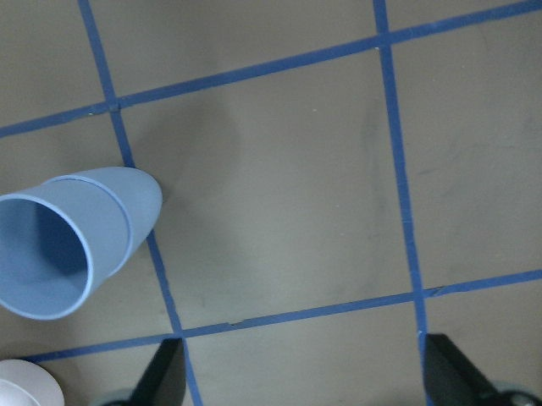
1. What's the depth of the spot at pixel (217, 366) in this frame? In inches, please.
Approx. 17.2in.
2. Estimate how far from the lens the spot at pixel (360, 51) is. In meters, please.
Approx. 0.343m.
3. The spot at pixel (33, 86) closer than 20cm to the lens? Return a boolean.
False
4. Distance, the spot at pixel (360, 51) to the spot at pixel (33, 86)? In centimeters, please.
Approx. 30.2cm.
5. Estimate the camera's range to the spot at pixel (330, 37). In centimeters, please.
Approx. 34.2cm.
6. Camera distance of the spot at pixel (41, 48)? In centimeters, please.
Approx. 35.7cm.
